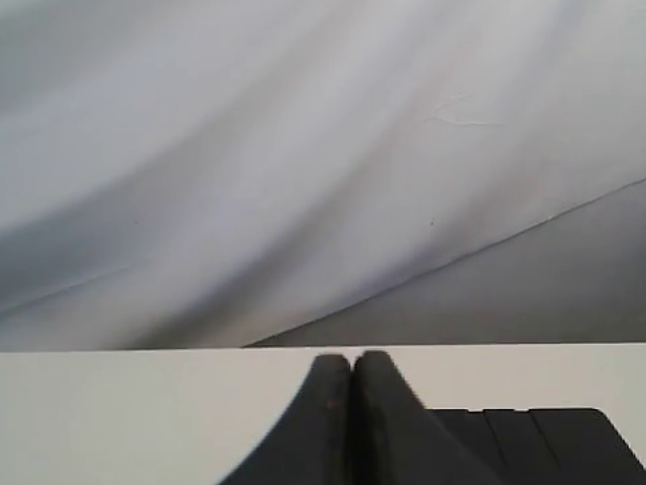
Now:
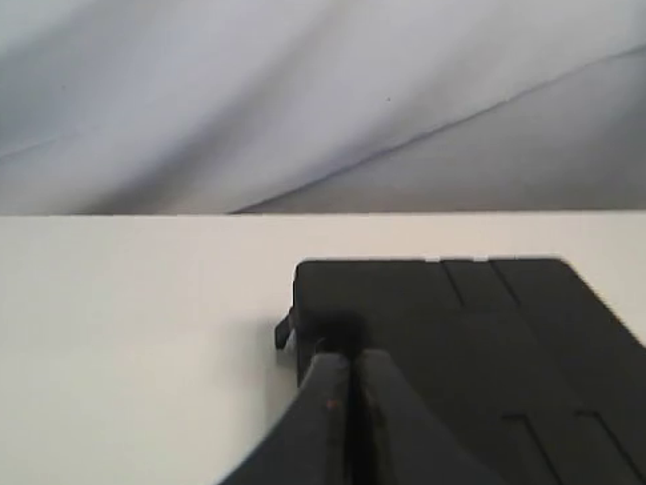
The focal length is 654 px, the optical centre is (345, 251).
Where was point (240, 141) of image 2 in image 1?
[292, 266]
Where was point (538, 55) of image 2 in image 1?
[573, 180]
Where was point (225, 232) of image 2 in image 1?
[280, 366]
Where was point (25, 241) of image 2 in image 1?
[101, 380]
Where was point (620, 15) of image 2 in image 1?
out of view
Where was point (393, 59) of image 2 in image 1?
[434, 188]
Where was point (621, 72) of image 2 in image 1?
out of view
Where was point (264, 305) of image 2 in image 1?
hidden
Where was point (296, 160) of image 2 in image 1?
[344, 281]
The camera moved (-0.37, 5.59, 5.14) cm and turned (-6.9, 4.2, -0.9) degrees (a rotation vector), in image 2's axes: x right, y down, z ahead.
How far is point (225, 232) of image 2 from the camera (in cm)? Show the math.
Match in image 1: (280, 366)
Lens distortion: small
Corrected for the turn = (280, 366) rotated by (6.9, -4.2, 0.9) degrees = (231, 285)
Parallax in y = 285 - 232 = 53 px
Pixels from centre = 285 - 251 = 34 px
Depth = (focal length * move down - pixels from centre * move ahead) / parallax = (654 * 5.59 - 34 * 5.14) / 53 = (3655.86 - 174.76) / 53 = 3481.1 / 53 = 65.7 cm
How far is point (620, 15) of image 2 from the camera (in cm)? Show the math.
Match in image 1: out of view, so can't triangulate
Depth by eye ~ 90.3 cm
